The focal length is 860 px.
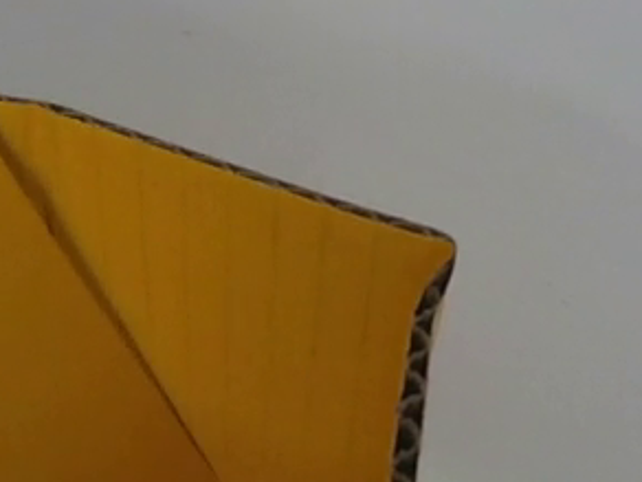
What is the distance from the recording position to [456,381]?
267 millimetres

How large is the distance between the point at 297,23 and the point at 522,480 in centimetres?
16.6

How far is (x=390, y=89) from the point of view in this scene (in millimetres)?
293

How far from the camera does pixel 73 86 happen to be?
10.25 inches

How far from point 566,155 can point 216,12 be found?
131 mm

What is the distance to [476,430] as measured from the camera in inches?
10.40

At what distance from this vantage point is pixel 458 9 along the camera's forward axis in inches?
12.31

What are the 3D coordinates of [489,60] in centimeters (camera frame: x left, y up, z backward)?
(-6.1, 6.5, -31.0)

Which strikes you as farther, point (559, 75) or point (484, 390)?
point (559, 75)

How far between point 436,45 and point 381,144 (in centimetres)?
4.6

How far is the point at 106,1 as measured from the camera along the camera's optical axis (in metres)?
0.272

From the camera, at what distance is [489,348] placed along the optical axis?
27.4cm

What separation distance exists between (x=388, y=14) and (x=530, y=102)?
0.060 meters

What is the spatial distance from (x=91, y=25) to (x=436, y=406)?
0.157 m

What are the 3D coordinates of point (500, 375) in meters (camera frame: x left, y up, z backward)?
(-0.058, -0.043, -0.272)

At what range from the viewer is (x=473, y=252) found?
0.284m

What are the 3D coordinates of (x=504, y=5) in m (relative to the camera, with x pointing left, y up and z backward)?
(-0.068, 0.087, -0.320)

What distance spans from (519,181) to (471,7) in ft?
0.222

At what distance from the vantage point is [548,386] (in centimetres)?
27.6
